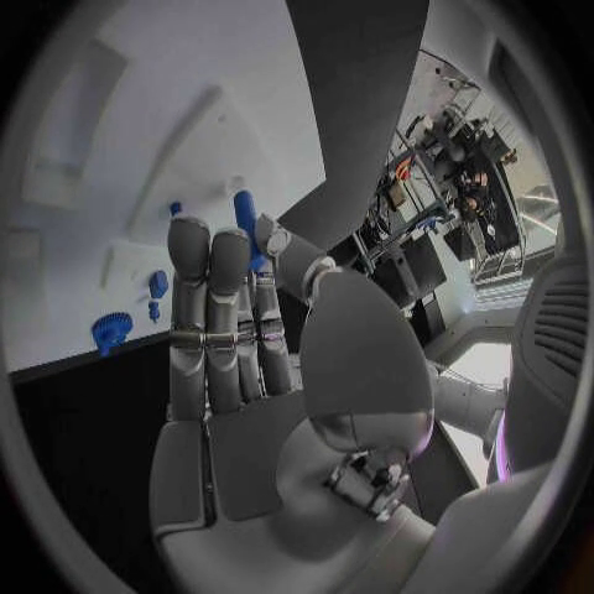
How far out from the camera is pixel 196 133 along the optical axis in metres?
0.070

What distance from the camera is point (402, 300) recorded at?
38.19 inches

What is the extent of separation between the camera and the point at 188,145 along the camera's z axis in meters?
0.073

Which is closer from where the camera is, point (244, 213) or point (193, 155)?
point (193, 155)

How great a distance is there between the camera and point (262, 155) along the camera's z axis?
0.116 m

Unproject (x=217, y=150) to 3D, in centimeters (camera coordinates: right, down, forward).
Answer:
(-5.0, -7.9, 8.9)

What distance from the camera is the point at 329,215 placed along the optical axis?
1.048ft

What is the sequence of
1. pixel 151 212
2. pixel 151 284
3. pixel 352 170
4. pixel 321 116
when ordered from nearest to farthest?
pixel 151 212 → pixel 321 116 → pixel 151 284 → pixel 352 170

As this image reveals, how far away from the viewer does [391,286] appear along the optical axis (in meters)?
1.020

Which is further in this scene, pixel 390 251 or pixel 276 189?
pixel 390 251

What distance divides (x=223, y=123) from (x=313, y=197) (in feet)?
0.566

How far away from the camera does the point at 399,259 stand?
0.962 meters

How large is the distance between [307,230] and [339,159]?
0.511ft

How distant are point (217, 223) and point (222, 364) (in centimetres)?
12.1

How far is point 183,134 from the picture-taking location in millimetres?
66

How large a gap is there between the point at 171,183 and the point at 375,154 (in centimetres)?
25.6

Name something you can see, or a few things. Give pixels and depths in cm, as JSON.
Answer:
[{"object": "blue peg", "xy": [246, 212], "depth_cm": 12.0}]

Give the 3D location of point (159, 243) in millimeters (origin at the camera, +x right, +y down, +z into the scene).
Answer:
(-120, -39, 119)
